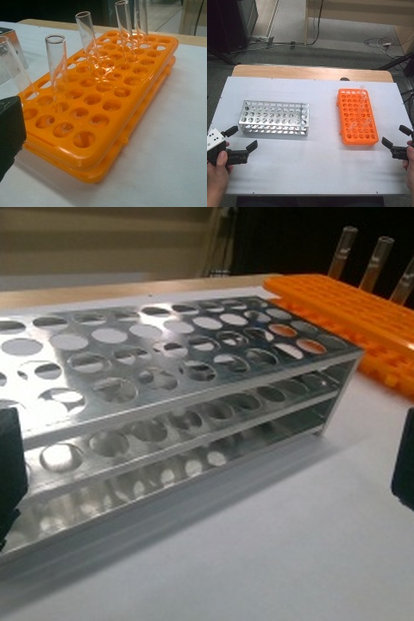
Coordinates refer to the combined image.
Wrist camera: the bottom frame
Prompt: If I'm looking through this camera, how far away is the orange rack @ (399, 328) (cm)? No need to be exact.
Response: 40 cm.

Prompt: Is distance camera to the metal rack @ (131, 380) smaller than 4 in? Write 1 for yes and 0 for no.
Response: 0

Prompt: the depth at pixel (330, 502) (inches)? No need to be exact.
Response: 10 in.

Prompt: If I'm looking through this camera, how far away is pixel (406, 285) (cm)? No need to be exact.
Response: 40 cm.

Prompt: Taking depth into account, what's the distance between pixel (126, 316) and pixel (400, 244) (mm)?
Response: 1217 mm.

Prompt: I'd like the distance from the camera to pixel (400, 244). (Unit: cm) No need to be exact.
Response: 117 cm.

